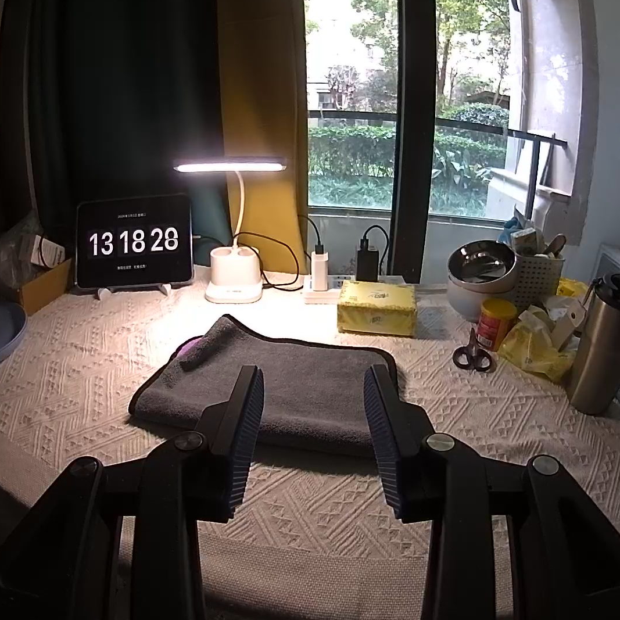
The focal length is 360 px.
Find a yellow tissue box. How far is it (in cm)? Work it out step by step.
Position in the image: (368, 307)
Endpoints: (337, 305), (416, 311)
Apparent span = √((416 − 337)² + (311 − 305)²) = 79 px
Real span ≈ 11.8 cm
Depth = focal length × real span ÷ apparent span = 360 × 11.8 ÷ 79 = 53.8 cm
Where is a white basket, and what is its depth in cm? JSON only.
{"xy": [538, 273], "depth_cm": 53.4}
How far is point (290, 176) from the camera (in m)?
0.598
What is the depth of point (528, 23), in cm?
196.5
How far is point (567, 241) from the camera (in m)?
1.968
